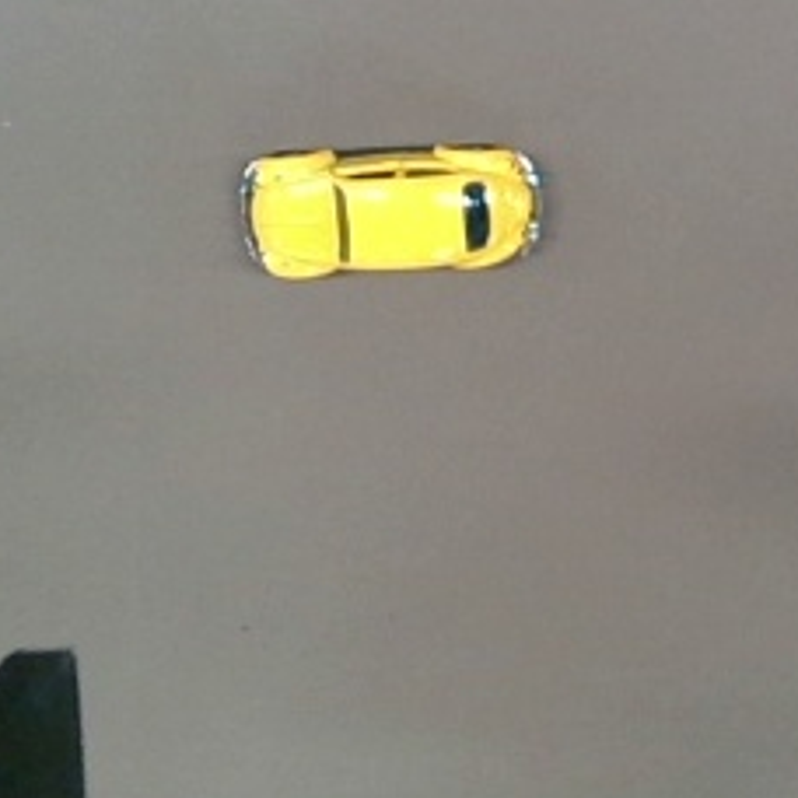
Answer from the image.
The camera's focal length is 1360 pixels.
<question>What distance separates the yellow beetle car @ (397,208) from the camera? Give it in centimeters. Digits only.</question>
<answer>49.4</answer>
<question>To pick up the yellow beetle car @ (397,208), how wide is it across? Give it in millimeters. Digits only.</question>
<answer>45</answer>
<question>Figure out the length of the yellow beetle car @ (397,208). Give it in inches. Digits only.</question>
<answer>4.4</answer>
